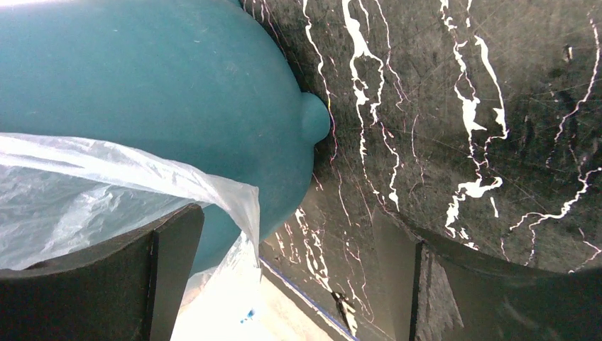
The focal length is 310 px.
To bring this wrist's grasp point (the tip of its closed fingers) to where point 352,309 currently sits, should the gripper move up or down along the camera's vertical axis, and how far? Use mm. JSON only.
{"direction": "down", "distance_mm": 134}

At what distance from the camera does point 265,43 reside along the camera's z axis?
0.632ft

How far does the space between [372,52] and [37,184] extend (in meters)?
0.166

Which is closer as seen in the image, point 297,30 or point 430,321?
point 430,321

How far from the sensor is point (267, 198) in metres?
0.196

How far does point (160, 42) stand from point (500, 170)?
6.85 inches

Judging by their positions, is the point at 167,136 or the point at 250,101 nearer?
the point at 167,136

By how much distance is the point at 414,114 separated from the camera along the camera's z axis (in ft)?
0.531

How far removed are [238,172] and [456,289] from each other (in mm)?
130

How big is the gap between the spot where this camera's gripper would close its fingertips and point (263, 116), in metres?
0.062

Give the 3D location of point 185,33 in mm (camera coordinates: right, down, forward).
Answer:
(-61, -73, 160)

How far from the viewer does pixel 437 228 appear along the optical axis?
0.613ft

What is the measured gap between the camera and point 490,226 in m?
0.157

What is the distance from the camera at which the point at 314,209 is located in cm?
30.1

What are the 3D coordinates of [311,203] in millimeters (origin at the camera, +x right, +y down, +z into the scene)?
(10, 29, 302)

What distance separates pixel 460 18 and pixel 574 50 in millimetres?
41

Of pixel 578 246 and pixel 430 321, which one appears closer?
pixel 430 321

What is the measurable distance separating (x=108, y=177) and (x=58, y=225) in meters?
0.030

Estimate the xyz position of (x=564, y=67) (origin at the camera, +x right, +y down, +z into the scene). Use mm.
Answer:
(91, -37, 106)

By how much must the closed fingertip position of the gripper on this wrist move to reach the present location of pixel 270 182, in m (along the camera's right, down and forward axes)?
(-0.012, -0.012, 0.046)

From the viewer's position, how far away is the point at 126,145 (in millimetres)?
142

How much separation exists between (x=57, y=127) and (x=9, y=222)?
42 millimetres

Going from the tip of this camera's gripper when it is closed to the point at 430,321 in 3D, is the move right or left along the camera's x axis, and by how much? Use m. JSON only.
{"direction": "right", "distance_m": 0.044}

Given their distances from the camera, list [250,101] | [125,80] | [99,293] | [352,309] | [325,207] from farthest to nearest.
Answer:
[352,309], [325,207], [250,101], [125,80], [99,293]

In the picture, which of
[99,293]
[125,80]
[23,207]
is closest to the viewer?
[99,293]

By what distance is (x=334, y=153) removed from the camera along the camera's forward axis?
23.5 cm

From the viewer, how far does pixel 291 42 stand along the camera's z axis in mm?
213
